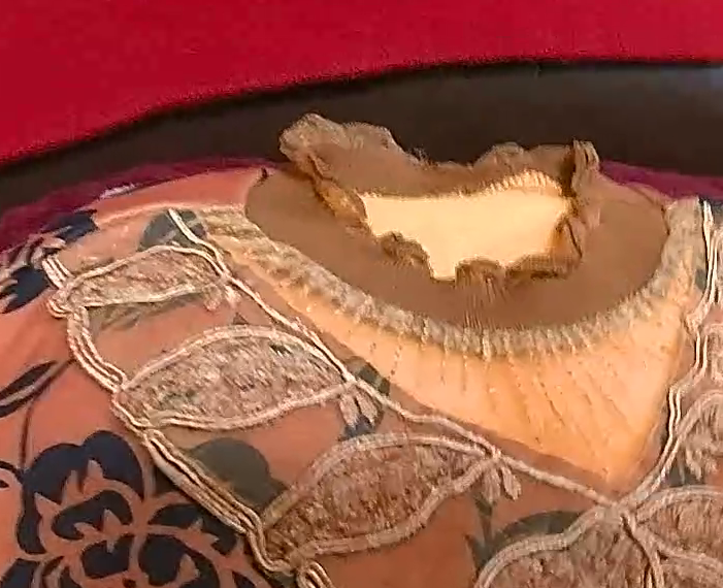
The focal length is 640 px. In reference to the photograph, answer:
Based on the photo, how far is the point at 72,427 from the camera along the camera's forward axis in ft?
0.527

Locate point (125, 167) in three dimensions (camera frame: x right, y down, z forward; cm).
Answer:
(-12.8, -7.5, 33.2)

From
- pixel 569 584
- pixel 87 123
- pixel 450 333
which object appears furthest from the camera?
pixel 87 123

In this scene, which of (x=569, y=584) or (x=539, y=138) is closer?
(x=569, y=584)

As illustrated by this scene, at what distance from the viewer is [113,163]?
1.088 ft

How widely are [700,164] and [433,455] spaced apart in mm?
370

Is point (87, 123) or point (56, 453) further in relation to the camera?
point (87, 123)

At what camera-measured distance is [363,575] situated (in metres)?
0.134

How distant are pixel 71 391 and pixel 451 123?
273mm

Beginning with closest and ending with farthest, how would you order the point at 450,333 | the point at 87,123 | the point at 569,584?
the point at 569,584 < the point at 450,333 < the point at 87,123

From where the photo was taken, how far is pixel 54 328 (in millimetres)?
188

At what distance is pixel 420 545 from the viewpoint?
0.141 meters

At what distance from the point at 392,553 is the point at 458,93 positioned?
296 mm

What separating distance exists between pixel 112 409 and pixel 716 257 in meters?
0.223

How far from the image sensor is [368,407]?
16.9 centimetres

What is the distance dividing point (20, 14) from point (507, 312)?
0.308m

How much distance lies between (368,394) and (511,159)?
15.2 cm

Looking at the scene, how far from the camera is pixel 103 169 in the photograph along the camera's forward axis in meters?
0.330

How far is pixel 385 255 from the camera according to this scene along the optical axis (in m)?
0.215

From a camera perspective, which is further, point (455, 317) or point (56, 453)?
point (455, 317)

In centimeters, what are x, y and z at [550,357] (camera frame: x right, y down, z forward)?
(5.8, 1.8, 18.7)

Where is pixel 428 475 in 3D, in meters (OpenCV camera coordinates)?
(0.017, 0.045, 0.155)

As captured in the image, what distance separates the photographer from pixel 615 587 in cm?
13.3
